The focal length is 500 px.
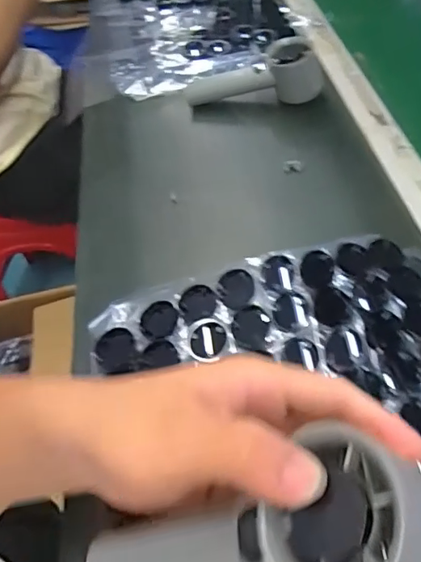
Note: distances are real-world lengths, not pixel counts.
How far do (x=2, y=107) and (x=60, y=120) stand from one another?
9.8 centimetres

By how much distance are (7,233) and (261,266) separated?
733mm

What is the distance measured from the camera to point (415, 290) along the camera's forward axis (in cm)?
37.3

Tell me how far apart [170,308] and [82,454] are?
163mm

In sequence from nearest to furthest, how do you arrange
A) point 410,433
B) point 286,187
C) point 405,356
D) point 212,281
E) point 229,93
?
1. point 410,433
2. point 405,356
3. point 212,281
4. point 286,187
5. point 229,93

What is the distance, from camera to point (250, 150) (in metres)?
0.511

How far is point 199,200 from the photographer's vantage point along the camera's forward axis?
49.2 cm

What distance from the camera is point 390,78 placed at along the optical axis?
86.6cm

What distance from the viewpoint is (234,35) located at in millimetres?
636

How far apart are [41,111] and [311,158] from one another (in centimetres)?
59.8

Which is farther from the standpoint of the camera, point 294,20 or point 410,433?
point 294,20

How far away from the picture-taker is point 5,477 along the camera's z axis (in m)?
0.295

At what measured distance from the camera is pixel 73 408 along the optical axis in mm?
257

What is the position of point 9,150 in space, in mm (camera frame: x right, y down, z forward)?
(-331, -224, 850)

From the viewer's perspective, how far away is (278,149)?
50.2cm

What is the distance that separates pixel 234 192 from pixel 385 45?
0.577m

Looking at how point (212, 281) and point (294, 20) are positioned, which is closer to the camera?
point (212, 281)

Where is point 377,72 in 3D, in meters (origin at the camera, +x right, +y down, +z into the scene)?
(0.324, -0.404, 0.875)

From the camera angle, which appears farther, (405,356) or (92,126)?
(92,126)

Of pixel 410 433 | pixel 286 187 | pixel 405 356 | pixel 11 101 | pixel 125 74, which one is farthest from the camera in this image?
pixel 11 101

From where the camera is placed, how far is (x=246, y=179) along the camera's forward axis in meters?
0.495

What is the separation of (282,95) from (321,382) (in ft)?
1.361

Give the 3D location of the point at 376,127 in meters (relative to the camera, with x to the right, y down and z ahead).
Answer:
(0.185, -0.171, 0.511)
